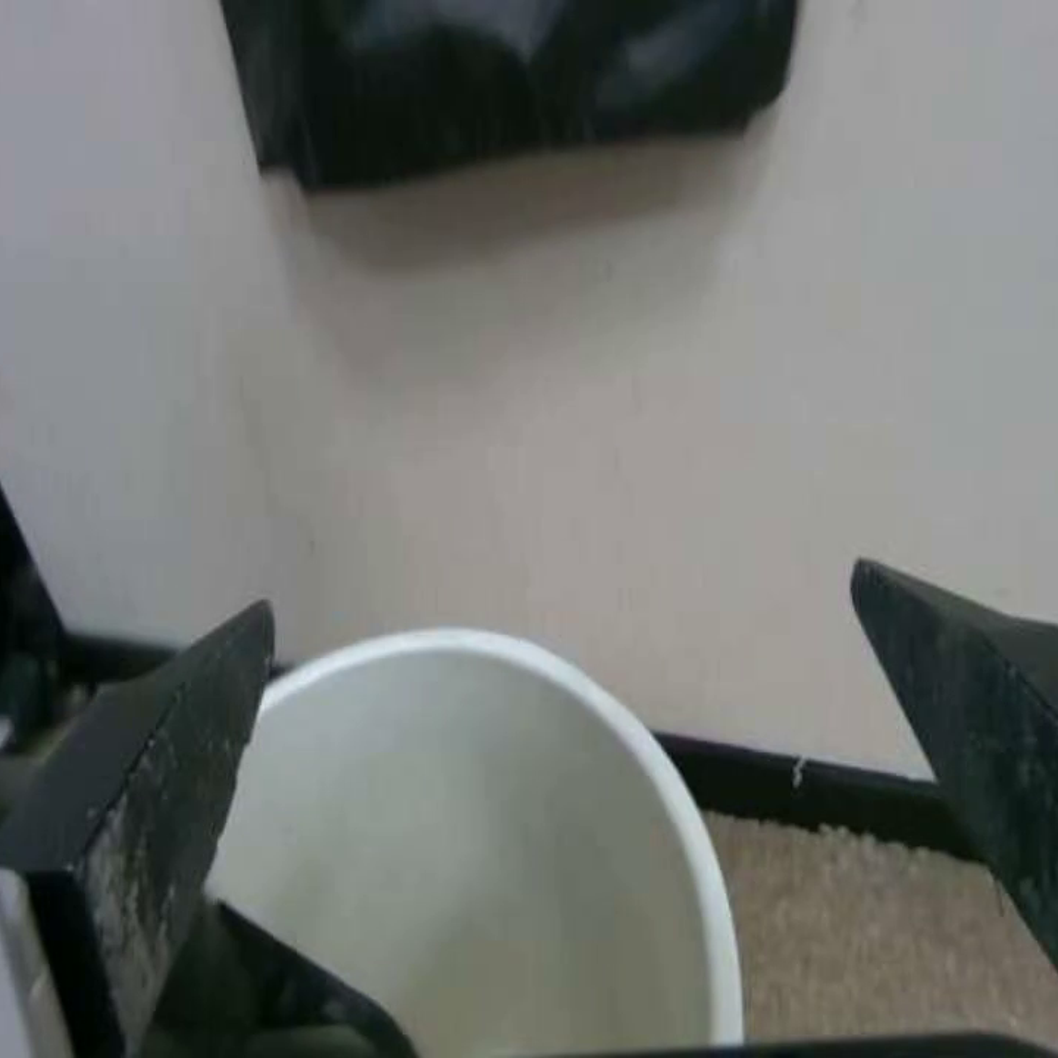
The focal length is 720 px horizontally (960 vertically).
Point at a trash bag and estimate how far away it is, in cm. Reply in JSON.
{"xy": [363, 90], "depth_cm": 39.7}
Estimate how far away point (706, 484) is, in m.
0.51
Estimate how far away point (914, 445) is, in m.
0.45
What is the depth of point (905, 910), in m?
0.51
